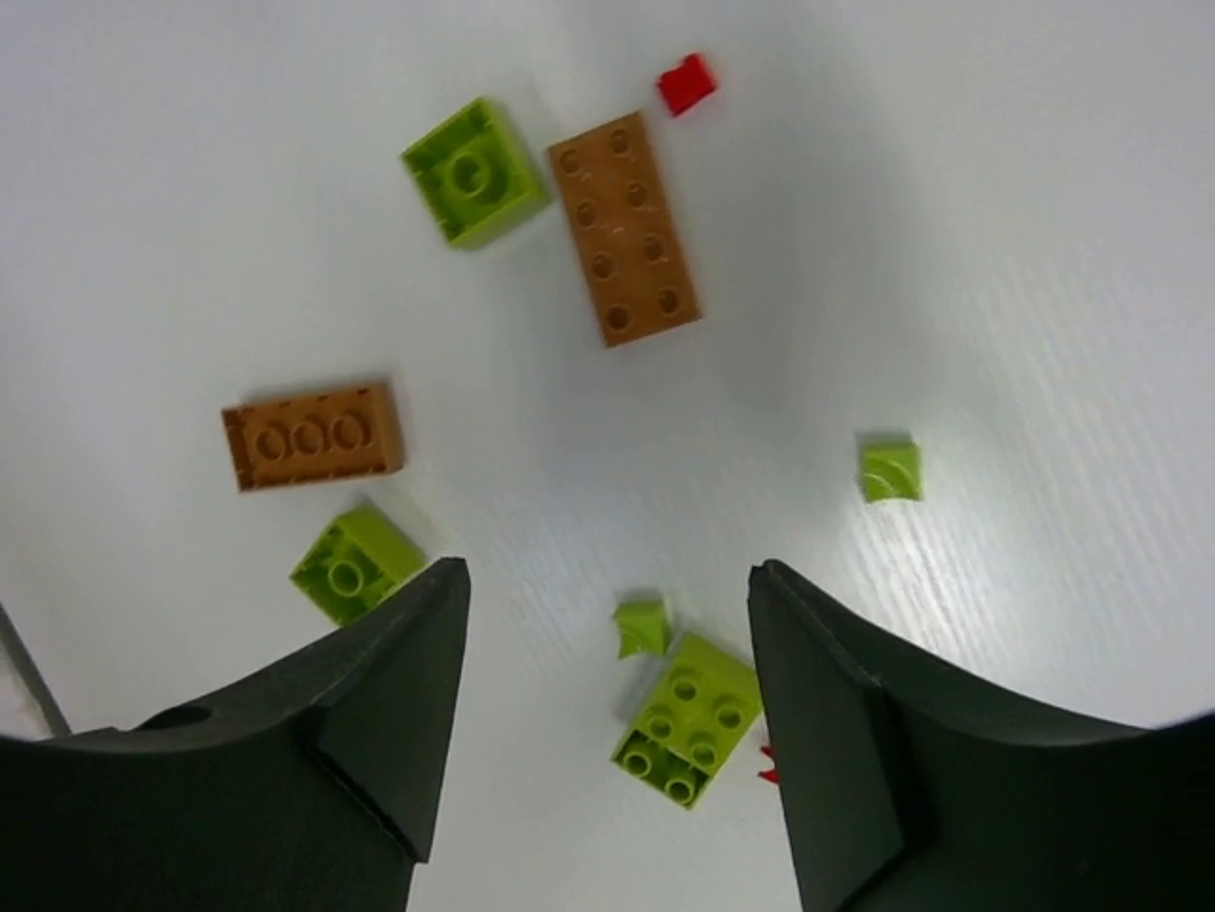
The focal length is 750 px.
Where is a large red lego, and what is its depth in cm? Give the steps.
Pixel: (686, 84)
Opposite edges: (665, 98), (707, 69)
Size in the image = sqrt((707 - 665)**2 + (98 - 69)**2) = 51 px
Physical size ~ 1.4 cm
Depth = focal length * physical size / size in the image = 750 * 1.4 / 51 = 20.6 cm
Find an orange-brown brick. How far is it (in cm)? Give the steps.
Pixel: (642, 295)
Opposite edges: (593, 129), (654, 333)
Size in the image = sqrt((654 - 593)**2 + (333 - 129)**2) = 213 px
Physical size ~ 6.3 cm
Depth = focal length * physical size / size in the image = 750 * 6.3 / 213 = 22.2 cm
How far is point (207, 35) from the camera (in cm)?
25.3
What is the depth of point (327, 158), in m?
0.252
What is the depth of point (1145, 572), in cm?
21.7
